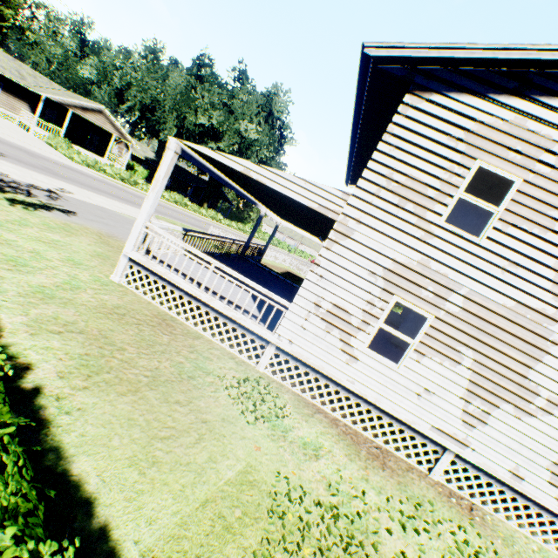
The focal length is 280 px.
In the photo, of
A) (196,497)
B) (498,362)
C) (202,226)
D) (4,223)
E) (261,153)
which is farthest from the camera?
(261,153)

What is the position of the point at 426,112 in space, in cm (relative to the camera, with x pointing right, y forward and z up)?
(338, 638, 382)

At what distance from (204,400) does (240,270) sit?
29.0ft

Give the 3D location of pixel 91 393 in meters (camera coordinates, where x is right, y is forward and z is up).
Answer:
(-2.90, 4.33, -1.78)

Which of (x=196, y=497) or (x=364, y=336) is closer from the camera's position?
(x=196, y=497)

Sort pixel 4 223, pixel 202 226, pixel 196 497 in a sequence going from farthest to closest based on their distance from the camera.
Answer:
1. pixel 202 226
2. pixel 4 223
3. pixel 196 497

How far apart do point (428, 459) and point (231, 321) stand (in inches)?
259

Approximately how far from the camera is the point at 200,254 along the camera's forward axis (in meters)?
7.74

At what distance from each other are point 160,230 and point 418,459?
907 centimetres

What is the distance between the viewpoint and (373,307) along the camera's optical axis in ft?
22.6

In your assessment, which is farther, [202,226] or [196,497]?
[202,226]

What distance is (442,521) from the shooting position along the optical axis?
5.58 meters

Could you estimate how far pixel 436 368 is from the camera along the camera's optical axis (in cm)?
669

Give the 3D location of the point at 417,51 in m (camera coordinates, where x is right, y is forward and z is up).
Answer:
(2.91, 5.88, 4.78)

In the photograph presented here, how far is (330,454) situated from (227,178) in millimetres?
9941

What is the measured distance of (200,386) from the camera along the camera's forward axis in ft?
18.9

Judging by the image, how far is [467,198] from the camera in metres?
6.36

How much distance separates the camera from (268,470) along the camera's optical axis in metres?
4.64

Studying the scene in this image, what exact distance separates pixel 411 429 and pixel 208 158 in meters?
9.05

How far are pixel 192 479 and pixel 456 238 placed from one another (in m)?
6.95

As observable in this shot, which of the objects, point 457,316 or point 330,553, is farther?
point 457,316

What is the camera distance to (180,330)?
744 centimetres

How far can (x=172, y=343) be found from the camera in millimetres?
6688
